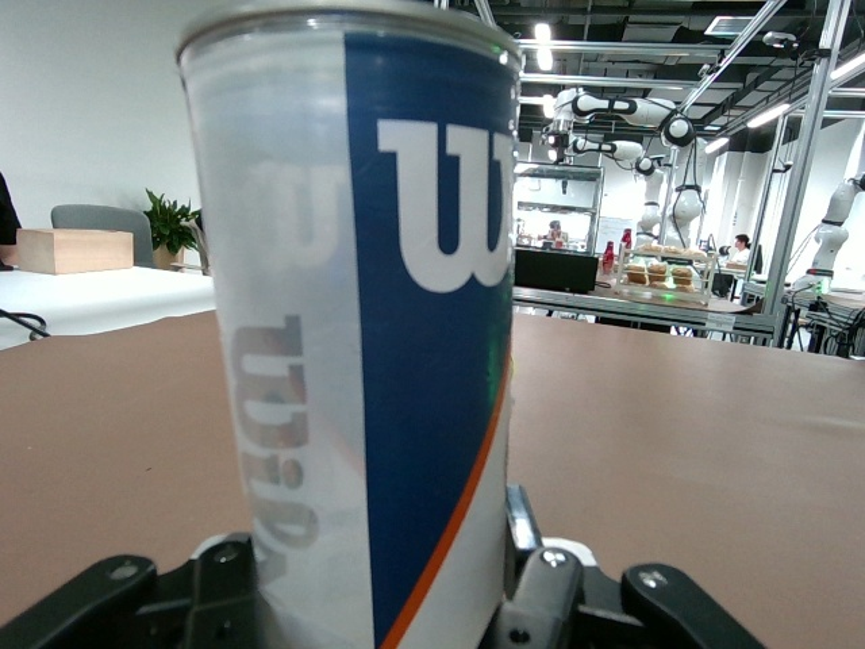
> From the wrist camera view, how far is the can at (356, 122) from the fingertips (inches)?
around 5.0 inches
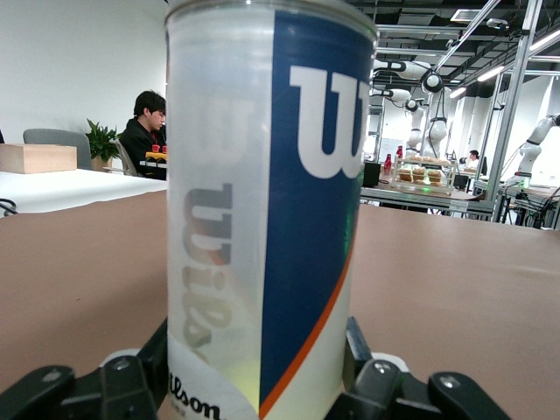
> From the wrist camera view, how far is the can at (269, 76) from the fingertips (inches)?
around 5.0 inches
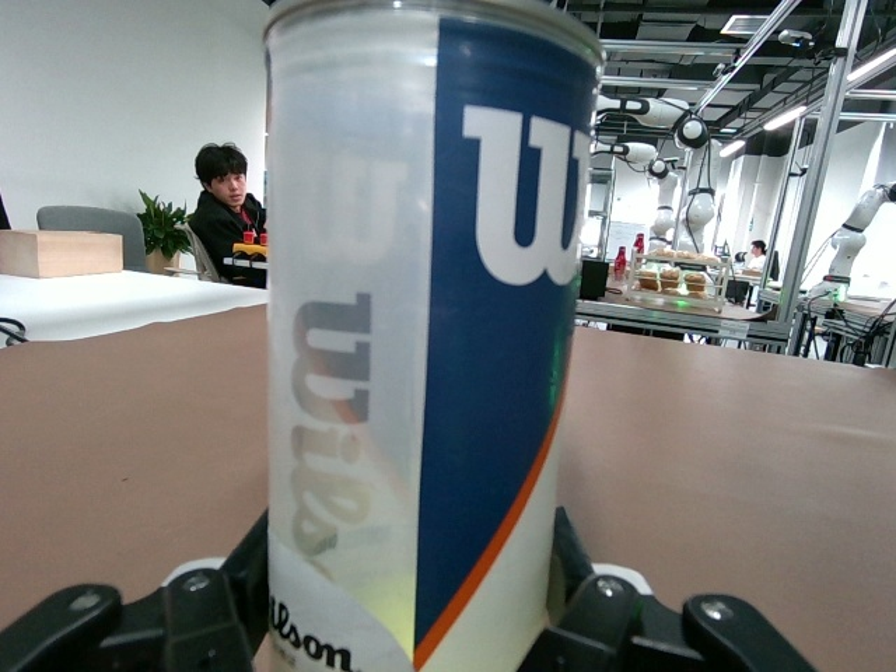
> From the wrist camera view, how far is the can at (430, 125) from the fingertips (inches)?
around 5.0 inches
